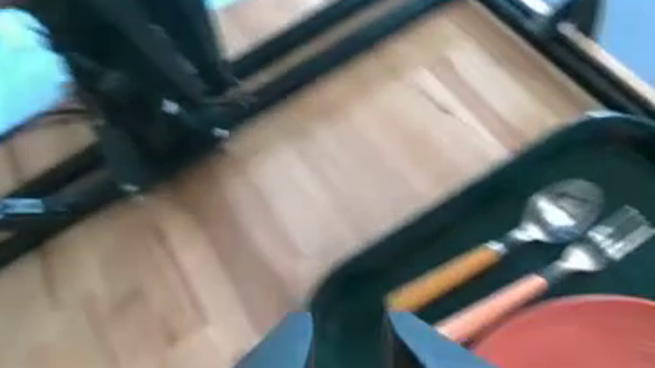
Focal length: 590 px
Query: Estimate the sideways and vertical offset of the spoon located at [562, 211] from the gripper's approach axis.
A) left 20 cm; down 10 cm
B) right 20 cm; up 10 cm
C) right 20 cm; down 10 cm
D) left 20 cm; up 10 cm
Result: C) right 20 cm; down 10 cm
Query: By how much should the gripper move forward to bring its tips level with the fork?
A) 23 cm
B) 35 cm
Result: B) 35 cm
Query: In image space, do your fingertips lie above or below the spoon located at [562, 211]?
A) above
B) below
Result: B) below
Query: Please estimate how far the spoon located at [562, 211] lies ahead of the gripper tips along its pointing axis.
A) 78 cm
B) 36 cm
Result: B) 36 cm
